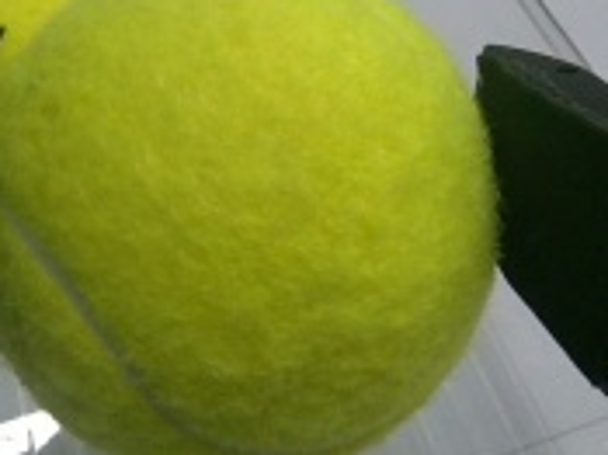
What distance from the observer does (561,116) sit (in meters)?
0.095

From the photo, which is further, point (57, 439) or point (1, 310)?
point (57, 439)

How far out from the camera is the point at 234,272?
0.082 metres

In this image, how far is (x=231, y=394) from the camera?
0.085 m

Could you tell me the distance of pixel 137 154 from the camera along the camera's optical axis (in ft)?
0.270

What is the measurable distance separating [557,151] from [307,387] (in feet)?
0.137

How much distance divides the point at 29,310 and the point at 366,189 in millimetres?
43

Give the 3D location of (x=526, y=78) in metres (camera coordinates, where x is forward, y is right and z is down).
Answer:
(0.102, 0.028, -0.020)

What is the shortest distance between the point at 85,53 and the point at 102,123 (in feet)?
0.033

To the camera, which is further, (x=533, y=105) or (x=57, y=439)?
(x=57, y=439)

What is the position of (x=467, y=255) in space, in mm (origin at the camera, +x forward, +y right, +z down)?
(96, 19, 3)

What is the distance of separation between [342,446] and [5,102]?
60 millimetres

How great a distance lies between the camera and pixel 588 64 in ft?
0.851

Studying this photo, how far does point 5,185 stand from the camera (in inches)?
3.53

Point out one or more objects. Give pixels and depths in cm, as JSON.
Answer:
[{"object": "fuzzy yellow-green tennis ball", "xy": [231, 206], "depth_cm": 8.2}]

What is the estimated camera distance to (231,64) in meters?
0.084

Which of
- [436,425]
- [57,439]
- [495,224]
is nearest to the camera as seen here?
[495,224]

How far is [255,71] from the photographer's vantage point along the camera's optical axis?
0.084 meters
